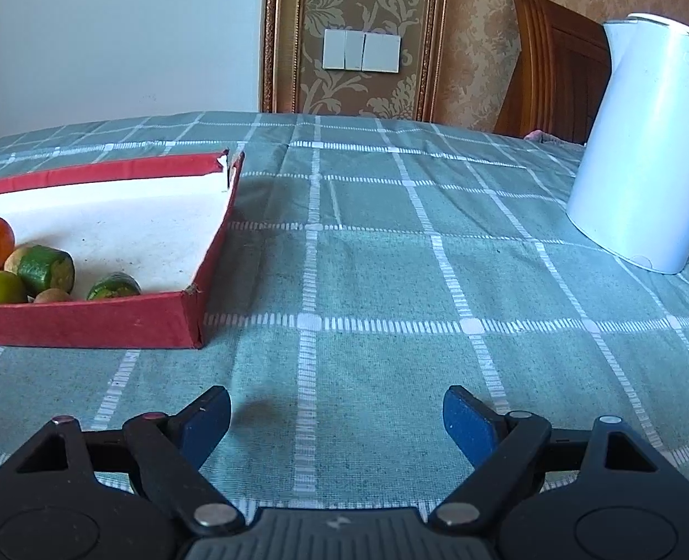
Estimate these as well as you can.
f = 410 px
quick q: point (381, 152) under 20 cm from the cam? no
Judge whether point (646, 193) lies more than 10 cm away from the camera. yes
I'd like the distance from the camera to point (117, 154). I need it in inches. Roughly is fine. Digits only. 17
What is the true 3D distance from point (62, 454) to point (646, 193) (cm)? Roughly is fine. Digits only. 40
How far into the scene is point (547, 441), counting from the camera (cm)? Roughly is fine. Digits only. 8
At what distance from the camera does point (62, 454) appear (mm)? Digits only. 71
